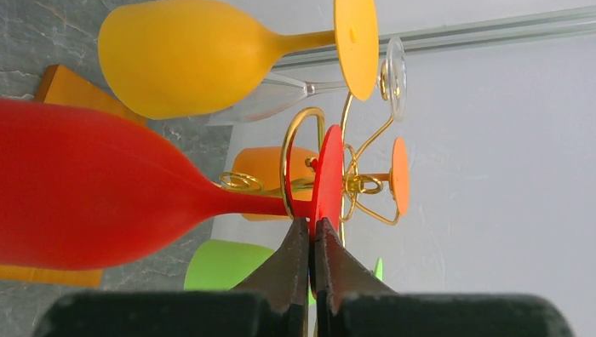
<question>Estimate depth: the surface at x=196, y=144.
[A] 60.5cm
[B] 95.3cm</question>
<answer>A</answer>
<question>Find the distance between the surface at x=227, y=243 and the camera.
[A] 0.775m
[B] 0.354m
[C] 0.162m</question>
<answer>B</answer>
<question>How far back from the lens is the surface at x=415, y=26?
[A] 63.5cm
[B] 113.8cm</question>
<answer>A</answer>
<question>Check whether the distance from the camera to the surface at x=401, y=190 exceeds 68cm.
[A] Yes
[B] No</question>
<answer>B</answer>
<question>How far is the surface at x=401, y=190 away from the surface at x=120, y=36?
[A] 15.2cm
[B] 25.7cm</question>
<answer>B</answer>
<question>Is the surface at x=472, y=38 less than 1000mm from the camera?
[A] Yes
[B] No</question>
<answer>A</answer>
